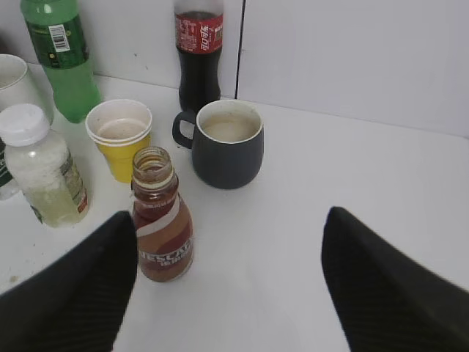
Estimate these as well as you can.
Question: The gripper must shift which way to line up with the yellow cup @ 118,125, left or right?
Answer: Left

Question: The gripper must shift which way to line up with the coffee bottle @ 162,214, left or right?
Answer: Left

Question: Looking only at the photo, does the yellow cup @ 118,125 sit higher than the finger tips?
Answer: Yes

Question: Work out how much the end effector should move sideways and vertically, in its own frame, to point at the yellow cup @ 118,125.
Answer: Left by 130 mm and down by 63 mm

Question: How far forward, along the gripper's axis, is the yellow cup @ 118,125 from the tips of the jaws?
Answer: 313 mm

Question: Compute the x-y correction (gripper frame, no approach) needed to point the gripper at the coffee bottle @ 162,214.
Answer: Left by 54 mm and down by 83 mm

